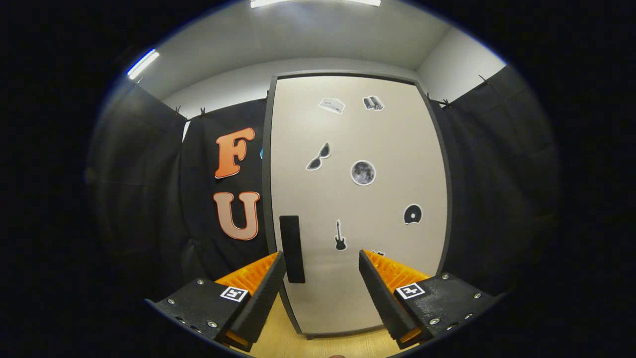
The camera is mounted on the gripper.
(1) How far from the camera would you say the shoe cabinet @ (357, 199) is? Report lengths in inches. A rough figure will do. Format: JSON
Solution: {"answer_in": 11}
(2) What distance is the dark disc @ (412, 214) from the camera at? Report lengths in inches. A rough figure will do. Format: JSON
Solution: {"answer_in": 10}
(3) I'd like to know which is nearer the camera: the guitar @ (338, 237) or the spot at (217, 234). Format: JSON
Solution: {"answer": "guitar @ (338, 237)"}
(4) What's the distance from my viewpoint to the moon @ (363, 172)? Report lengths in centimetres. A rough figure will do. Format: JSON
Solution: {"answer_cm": 28}
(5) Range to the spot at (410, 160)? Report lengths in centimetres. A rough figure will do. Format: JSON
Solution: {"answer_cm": 28}
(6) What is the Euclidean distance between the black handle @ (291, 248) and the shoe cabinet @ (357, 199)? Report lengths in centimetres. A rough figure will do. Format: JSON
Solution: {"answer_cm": 16}
